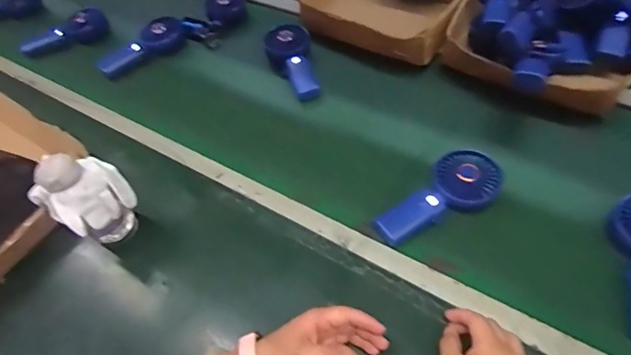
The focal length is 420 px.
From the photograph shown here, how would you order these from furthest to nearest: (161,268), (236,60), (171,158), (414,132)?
(236,60) → (414,132) → (171,158) → (161,268)

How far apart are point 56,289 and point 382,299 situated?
0.425 meters

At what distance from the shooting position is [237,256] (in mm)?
555

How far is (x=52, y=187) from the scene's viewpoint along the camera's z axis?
493mm

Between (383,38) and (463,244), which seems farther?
(383,38)

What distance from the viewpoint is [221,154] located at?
2.568 feet

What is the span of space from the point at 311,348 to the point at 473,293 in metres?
0.218

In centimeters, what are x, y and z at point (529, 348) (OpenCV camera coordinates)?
(23.6, 18.9, 46.1)

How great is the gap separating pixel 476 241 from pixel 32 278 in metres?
0.595

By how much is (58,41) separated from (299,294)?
750 mm

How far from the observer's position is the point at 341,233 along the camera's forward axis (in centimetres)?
57.4

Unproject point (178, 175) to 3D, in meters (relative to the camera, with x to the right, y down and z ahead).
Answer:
(-0.205, -0.004, 0.626)

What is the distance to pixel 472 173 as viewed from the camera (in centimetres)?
55.6

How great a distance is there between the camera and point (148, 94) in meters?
0.835

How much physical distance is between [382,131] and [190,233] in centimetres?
36.4

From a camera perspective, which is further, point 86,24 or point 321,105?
point 86,24

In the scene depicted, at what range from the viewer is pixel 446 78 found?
75.9 centimetres

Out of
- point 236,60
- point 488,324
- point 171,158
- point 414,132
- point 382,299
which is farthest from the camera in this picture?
point 236,60

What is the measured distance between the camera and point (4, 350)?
19.98 inches

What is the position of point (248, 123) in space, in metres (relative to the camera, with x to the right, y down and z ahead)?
(-0.125, -0.101, 0.780)

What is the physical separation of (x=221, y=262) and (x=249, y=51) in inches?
17.36

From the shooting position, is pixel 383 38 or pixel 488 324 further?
pixel 383 38

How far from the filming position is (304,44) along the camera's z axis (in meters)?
0.772
